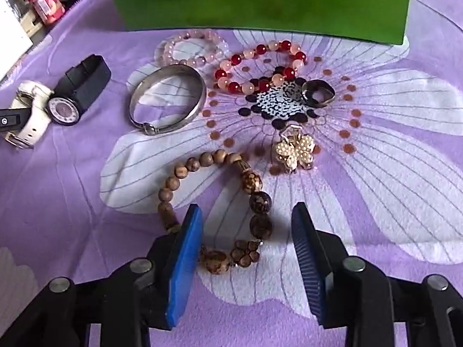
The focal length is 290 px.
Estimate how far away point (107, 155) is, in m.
0.179
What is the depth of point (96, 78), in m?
0.209
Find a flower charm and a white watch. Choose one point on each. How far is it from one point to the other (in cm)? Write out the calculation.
Flower charm: pixel (295, 148), depth ≈ 14.1 cm
White watch: pixel (32, 95), depth ≈ 19.8 cm
Gap across the image ≈ 21.9 cm
Depth gap = 19.8 - 14.1 = 5.7 cm
Straight-line distance = sqrt(gap across the image^2 + depth gap^2) = sqrt(21.9^2 + 5.7^2) = 22.6 cm
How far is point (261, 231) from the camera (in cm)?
12.5
